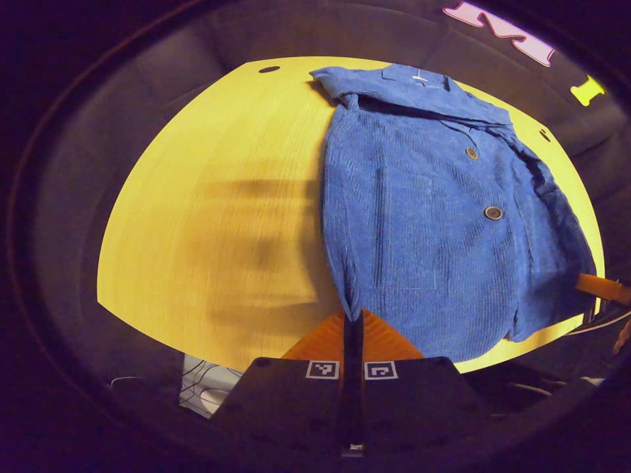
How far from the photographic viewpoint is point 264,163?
0.228 m

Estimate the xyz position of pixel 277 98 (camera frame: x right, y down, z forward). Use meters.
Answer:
(-0.081, -0.275, 0.293)

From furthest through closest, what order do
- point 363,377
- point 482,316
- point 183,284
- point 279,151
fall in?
point 279,151, point 183,284, point 482,316, point 363,377

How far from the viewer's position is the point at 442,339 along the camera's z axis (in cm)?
14.7

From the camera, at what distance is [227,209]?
208 millimetres

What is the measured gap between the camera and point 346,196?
19.5cm

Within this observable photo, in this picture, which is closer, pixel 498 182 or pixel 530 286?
pixel 530 286

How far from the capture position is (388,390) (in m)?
0.052

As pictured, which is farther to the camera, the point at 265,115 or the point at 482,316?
the point at 265,115

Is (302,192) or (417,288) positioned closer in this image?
(417,288)

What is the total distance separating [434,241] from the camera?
0.180 meters

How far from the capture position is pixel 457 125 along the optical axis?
23.7 cm

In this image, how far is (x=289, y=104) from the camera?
0.277 meters

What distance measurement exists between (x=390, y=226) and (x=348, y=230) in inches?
1.77

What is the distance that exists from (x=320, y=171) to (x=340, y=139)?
2.28 inches

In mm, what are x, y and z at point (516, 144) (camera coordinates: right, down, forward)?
(354, -203, 211)

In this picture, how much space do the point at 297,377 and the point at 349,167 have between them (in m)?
0.211

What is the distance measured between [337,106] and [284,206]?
8.00 inches

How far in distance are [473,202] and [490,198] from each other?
0.085 ft

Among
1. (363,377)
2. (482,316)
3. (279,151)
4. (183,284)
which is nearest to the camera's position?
(363,377)

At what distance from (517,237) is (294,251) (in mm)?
249

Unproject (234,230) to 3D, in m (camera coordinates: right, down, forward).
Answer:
(-0.081, -0.007, 0.199)

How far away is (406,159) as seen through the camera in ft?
0.718
